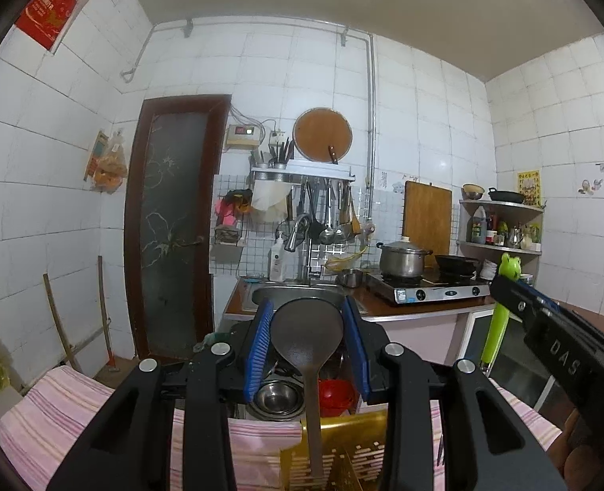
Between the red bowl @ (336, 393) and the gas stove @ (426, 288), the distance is 69.5 cm.
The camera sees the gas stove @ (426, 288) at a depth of 106.7 cm.
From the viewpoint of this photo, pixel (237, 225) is 138.9 cm away.
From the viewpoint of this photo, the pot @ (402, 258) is 113.3 cm away.
